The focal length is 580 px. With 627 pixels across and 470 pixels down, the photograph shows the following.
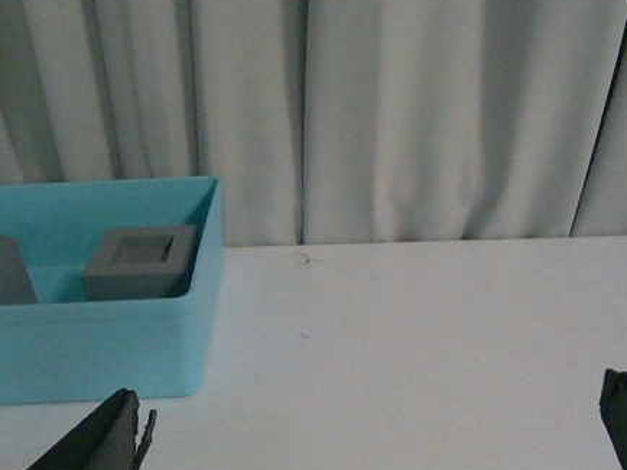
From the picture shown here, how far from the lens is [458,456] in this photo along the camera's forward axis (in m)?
0.42

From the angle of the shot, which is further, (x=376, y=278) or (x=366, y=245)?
(x=366, y=245)

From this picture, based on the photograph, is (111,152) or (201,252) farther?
(111,152)

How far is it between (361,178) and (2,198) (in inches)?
15.60

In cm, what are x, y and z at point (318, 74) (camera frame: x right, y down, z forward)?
(0.5, -16.0, 58.3)

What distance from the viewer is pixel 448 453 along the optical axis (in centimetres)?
42.1

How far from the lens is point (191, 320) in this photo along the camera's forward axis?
43.6 cm

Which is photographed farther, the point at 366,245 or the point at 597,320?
the point at 366,245

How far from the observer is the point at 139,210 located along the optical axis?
2.085 ft

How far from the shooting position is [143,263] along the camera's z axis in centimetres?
49.9

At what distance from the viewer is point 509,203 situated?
682mm

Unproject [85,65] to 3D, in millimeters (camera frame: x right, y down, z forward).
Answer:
(-227, -169, 576)

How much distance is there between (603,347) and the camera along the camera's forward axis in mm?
529

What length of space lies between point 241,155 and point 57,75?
20.1 cm

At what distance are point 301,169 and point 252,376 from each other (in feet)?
0.86

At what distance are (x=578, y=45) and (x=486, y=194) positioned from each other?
186 millimetres

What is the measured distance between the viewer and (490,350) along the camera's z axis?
528mm
